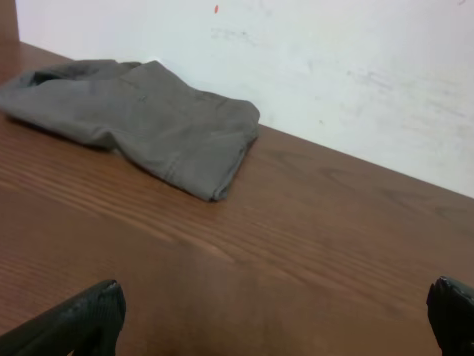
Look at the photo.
**Question:** What is the forward (approach-axis) distance from the jaw tips to the grey garment at (122, 106)? Roughly is fine. Tell me briefly.
**Answer:** Something like 35 centimetres.

**Question:** With respect to the gripper, is the grey garment at (122, 106) located on the left or on the right? Answer in a sentence.
**Answer:** Pretty sure it's left.

